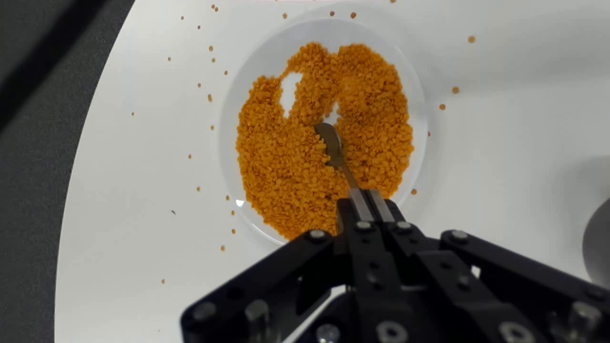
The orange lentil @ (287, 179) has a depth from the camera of 27.9 cm.
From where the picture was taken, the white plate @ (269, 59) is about 29.5 cm away.
